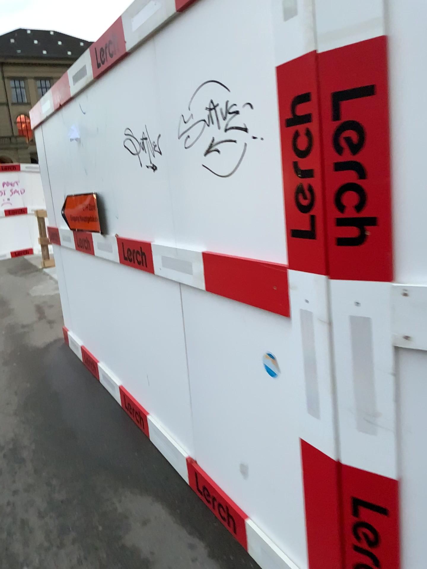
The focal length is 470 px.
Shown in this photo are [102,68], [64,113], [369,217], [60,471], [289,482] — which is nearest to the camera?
[369,217]

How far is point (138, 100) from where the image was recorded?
1.99 metres

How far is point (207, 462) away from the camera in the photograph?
2.05 meters

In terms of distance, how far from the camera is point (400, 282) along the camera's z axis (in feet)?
3.37

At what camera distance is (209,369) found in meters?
1.87

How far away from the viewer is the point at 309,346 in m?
1.24

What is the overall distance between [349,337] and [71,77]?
2.51 meters

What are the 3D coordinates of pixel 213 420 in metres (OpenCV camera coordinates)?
(0.00, 0.58, 1.92)

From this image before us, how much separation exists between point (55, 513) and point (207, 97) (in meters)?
1.86

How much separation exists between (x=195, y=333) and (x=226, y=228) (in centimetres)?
55

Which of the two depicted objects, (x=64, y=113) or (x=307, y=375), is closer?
(x=307, y=375)

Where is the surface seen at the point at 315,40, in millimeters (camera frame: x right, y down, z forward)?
(227, -523, 1036)

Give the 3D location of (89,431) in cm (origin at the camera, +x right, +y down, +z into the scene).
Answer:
(-73, 91, 280)

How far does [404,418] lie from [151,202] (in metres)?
1.41

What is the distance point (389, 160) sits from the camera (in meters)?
1.00

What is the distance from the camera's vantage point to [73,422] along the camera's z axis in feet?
9.56

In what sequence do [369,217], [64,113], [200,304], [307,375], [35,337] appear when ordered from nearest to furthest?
[369,217]
[307,375]
[200,304]
[64,113]
[35,337]

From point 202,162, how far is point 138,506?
1529 mm

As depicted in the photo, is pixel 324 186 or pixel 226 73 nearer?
pixel 324 186

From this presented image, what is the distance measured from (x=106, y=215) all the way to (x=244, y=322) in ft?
4.86

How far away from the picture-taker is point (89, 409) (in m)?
3.08

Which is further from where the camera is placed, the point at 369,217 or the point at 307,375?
the point at 307,375

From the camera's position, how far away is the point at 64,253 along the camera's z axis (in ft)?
13.1
